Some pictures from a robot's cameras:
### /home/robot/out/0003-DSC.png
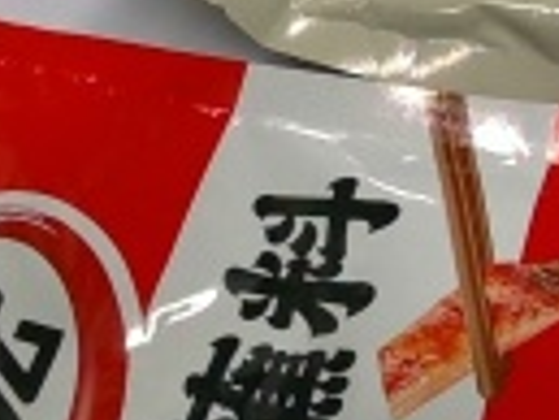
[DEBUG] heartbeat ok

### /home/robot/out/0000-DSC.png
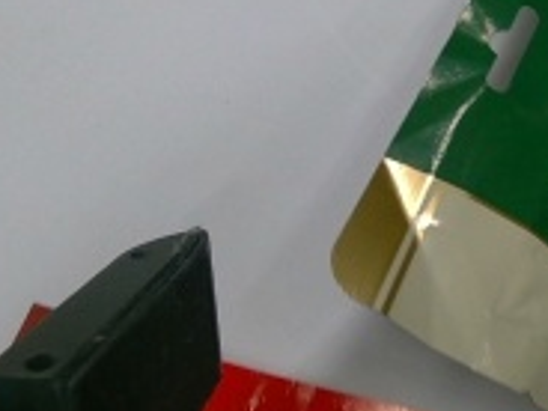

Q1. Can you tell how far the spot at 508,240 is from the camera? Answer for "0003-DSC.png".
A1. Roughly 142 millimeters

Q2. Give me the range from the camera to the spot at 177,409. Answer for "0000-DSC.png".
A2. Roughly 87 millimeters

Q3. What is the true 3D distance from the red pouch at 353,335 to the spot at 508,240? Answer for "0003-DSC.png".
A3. Roughly 28 millimeters

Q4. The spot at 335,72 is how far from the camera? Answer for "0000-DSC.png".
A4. Roughly 164 millimeters

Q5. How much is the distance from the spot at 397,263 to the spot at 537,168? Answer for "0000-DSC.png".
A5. Roughly 35 millimeters

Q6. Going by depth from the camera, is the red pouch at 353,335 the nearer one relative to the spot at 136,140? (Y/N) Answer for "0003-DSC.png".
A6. Y

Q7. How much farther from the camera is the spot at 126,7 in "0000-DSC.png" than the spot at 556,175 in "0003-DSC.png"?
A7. 50 millimeters

